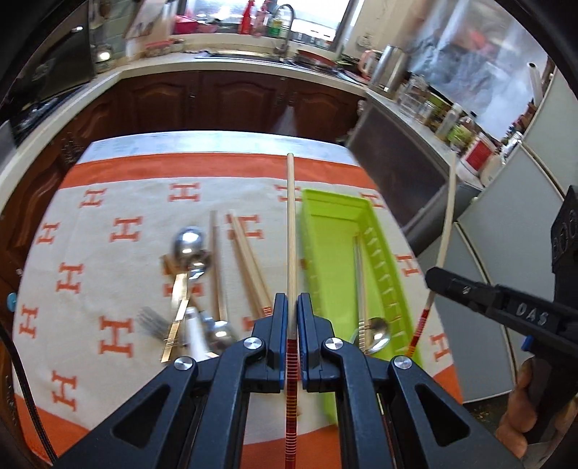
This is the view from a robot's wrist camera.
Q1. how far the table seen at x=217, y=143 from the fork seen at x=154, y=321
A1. About 14.5 inches

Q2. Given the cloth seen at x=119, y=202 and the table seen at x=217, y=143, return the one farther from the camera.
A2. The table

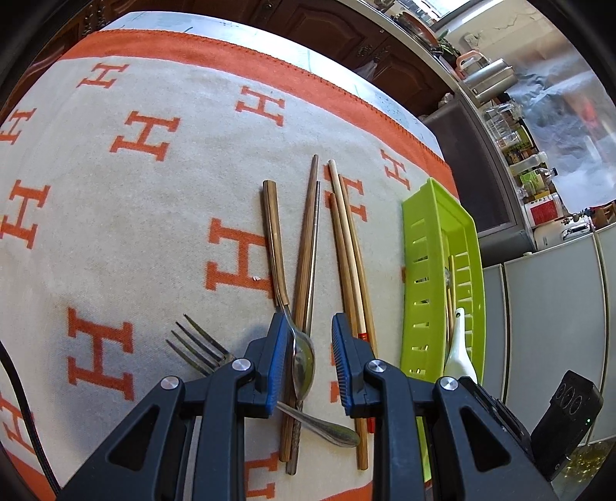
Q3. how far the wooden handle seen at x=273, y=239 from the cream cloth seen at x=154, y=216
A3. About 3.1 inches

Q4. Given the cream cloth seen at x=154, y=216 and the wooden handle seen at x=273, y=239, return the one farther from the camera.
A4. The wooden handle

